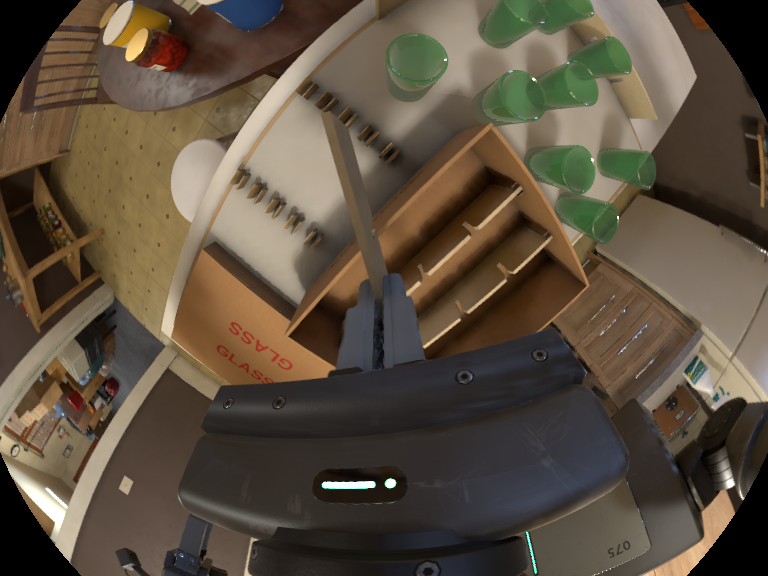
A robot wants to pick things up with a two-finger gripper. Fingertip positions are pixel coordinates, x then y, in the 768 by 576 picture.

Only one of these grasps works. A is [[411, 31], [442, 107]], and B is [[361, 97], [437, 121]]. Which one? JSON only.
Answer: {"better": "A", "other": "misses"}

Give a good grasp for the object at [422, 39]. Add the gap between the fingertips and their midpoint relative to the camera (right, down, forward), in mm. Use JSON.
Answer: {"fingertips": [[374, 60], [450, 83]], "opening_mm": 72, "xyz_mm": [26, -193, 163]}

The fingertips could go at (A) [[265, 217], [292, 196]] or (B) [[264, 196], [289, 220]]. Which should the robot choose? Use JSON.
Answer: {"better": "A", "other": "blocked"}

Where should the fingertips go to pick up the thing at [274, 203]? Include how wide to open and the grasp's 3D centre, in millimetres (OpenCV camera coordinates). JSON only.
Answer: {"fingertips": [[267, 221], [289, 191]], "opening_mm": 47, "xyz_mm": [-126, -96, 270]}

